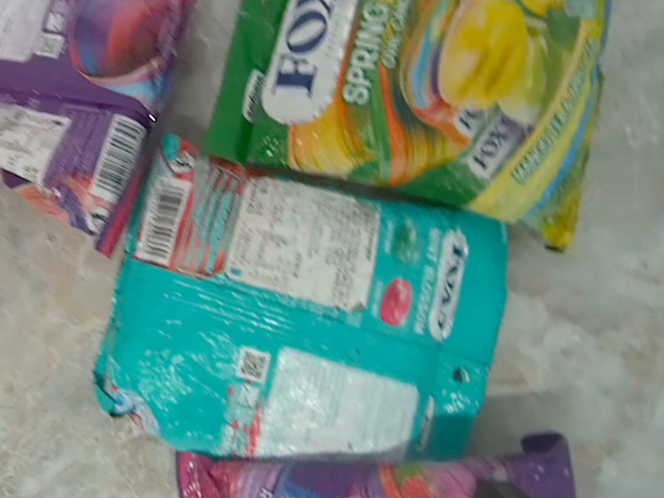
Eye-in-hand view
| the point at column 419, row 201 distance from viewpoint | 11 inches |
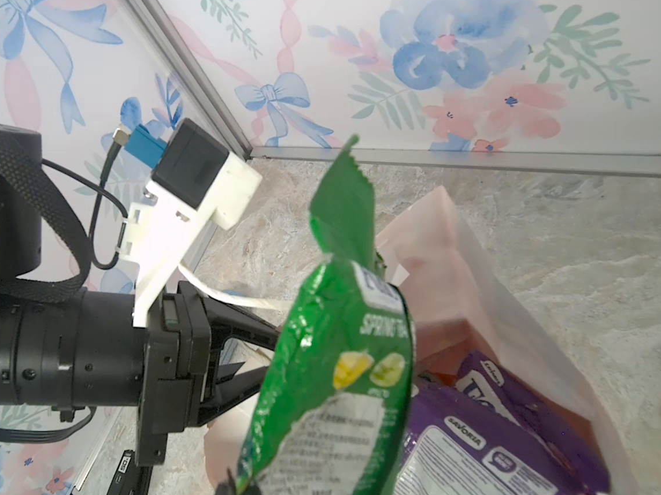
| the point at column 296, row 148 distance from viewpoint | 28 inches |
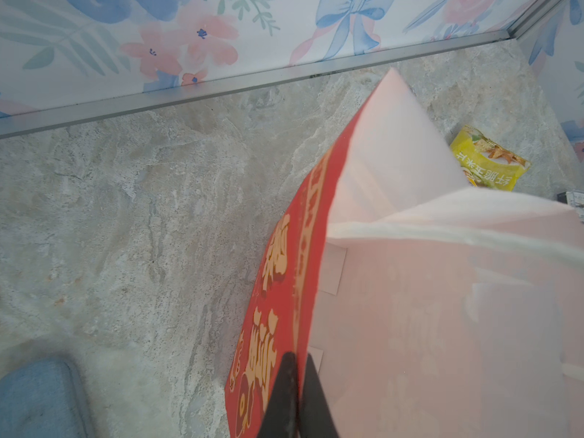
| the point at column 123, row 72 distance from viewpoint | 13 inches |
